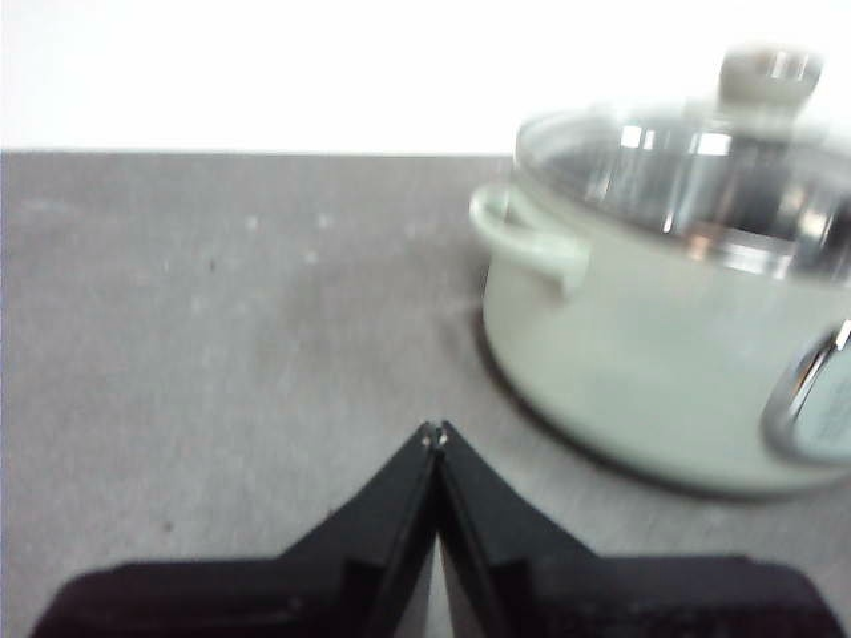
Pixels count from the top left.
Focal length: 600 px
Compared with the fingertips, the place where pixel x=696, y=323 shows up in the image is higher.
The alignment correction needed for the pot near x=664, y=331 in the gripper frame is 3.9 in right and 1.0 in down.
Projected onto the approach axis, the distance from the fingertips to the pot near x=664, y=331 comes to 5.1 in.
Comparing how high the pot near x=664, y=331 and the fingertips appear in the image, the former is higher.
